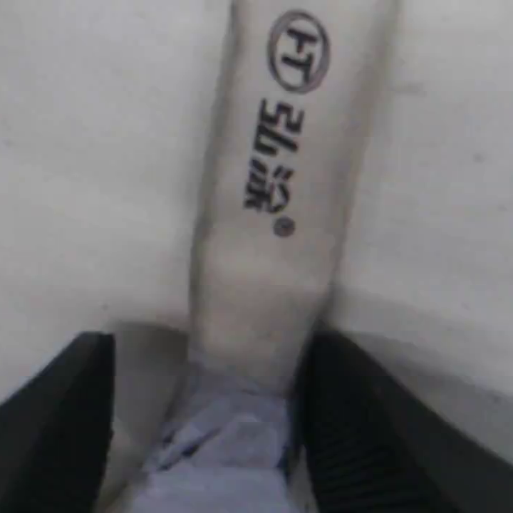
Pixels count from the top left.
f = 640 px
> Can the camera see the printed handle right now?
yes
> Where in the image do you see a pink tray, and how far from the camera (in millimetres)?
No pink tray in view, so I can't say.
